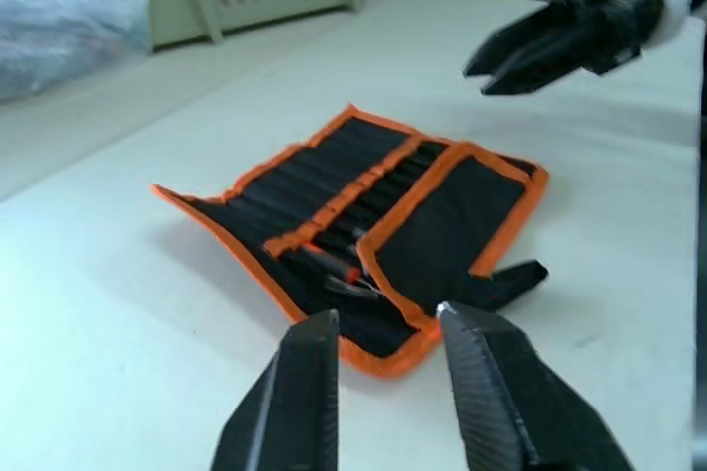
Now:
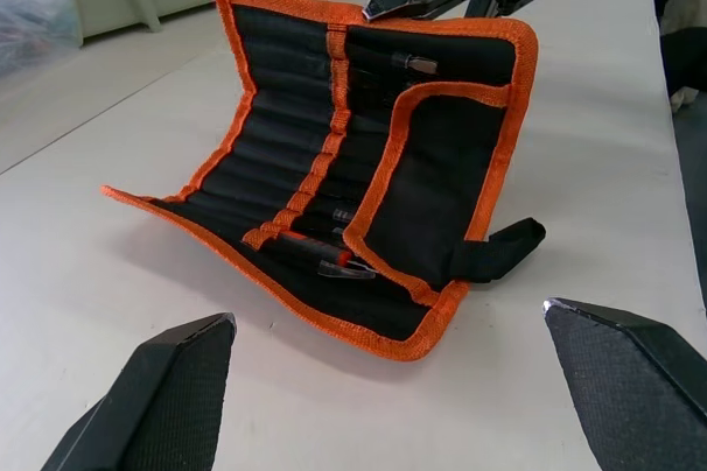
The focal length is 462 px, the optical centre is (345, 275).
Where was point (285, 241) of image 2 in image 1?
[303, 254]
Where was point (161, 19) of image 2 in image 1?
[224, 33]
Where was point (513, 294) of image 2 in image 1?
hidden
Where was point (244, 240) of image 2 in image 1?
[265, 247]
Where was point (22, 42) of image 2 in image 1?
[100, 48]
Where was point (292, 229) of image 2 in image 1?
[311, 241]
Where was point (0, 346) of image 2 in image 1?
[43, 318]
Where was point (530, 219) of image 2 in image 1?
[534, 262]
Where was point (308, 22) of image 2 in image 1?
moved
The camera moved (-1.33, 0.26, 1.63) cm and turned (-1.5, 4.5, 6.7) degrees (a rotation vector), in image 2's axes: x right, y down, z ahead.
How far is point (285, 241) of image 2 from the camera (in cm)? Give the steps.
In image 1: (303, 254)
Lens distortion: small
Corrected for the turn = (303, 254) rotated by (1.5, -4.5, -6.7) degrees = (263, 249)
Disparity in x = 263 - 285 = -22 px
Pixels from centre = 263 - 345 = -82 px
Depth = (focal length * move right - pixels from centre * move ahead) / disparity = (462 * (-1.33) - (-82) * 1.63) / (-22) = (-614.46 - (-133.66)) / (-22) = -480.8 / (-22) = 21.9 cm
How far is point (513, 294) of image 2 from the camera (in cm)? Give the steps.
In image 1: hidden, so can't triangulate
Depth: about 19.4 cm
